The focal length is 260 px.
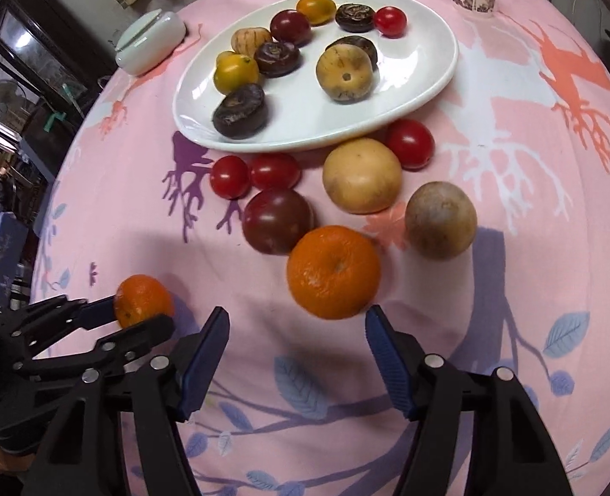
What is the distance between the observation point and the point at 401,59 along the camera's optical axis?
16.5cm

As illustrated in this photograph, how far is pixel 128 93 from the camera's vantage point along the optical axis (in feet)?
1.030

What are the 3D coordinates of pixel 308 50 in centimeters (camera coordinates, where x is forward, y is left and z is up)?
(19.8, -0.5, 19.0)

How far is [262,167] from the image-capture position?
15.6 cm

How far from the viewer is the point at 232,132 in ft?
0.552

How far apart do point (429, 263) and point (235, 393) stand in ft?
0.474

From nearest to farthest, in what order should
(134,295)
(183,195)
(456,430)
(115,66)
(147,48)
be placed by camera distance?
(456,430)
(134,295)
(183,195)
(147,48)
(115,66)

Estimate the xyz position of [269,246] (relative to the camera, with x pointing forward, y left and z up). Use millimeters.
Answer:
(141, 20, 1)

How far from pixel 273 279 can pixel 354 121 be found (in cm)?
11.8

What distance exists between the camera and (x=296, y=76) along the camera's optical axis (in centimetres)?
19.1

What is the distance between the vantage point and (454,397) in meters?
0.056

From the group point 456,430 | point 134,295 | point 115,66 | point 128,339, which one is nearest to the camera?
point 456,430

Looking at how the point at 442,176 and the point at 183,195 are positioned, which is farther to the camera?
the point at 183,195

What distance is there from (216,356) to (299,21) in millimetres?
271

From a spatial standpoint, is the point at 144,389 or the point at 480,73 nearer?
the point at 144,389

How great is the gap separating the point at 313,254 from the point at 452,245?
6.9 cm

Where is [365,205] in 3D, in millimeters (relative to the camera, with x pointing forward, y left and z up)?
(136, -32, 23)

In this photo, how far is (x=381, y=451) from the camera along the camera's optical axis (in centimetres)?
11.4

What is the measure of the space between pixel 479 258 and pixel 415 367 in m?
0.089

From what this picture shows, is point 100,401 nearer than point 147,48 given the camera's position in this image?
Yes

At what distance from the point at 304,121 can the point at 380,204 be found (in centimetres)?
8.8

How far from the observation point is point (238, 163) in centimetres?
16.7

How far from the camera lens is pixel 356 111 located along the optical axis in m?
0.161
